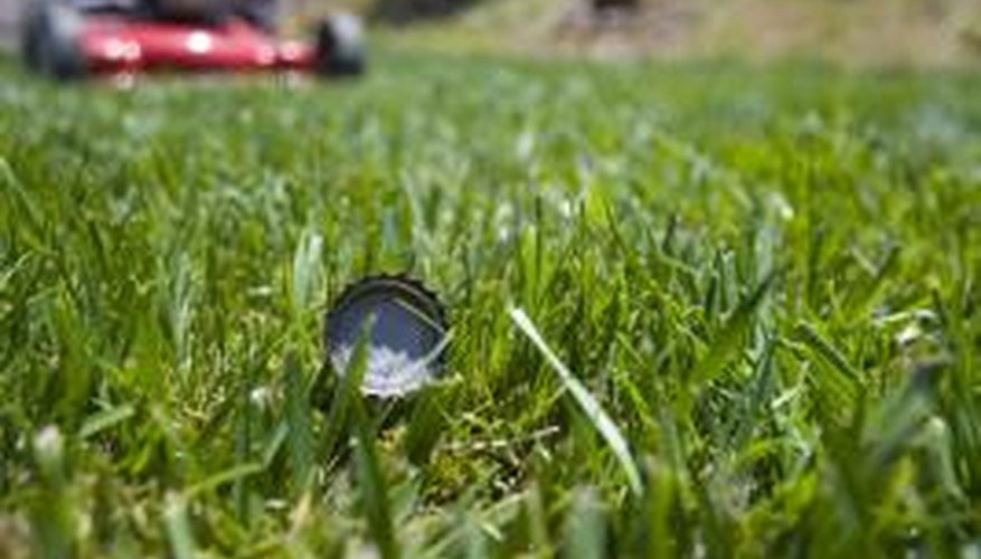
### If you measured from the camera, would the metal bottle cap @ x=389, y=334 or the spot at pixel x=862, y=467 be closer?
The spot at pixel x=862, y=467.

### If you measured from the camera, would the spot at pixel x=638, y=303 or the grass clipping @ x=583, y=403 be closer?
The grass clipping @ x=583, y=403.

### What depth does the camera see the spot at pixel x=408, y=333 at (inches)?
Approximately 22.0 inches.

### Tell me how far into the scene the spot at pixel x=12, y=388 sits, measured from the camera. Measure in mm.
Approximately 524 millimeters.

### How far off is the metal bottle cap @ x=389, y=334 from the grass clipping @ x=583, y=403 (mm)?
Approximately 69 millimeters.

